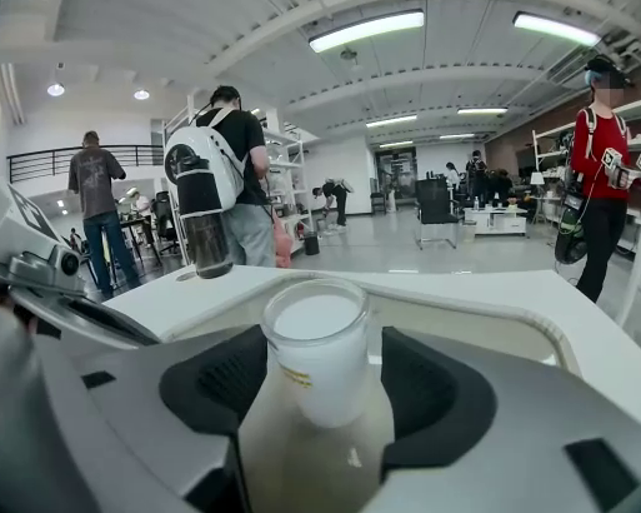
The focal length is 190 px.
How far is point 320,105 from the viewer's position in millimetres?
3148

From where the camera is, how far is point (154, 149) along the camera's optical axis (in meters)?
5.52

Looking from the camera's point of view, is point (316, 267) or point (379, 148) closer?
point (316, 267)

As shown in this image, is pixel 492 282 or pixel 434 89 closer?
pixel 492 282

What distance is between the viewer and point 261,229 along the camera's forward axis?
1037mm

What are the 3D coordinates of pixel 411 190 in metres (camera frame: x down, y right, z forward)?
(-1.929, 2.747, 5.119)

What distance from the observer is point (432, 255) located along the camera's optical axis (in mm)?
2246

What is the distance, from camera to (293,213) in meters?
3.29

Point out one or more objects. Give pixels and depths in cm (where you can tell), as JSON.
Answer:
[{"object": "small white translucent plastic cup", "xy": [315, 350]}, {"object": "beige rounded tray-like dish", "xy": [487, 337], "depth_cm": 13.5}]

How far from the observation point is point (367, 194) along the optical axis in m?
5.15

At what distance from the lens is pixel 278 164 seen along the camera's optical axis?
2351 millimetres

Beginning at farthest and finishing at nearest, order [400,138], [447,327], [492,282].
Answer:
[400,138], [492,282], [447,327]

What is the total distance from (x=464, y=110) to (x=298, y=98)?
3.74 meters

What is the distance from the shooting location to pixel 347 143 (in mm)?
4798

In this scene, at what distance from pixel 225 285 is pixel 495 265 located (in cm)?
246.7

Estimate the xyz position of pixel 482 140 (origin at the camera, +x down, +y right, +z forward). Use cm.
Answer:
(-337.8, 496.1, 401.6)

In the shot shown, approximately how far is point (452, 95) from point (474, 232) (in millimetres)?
3306

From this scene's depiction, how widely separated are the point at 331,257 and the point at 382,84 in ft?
10.40
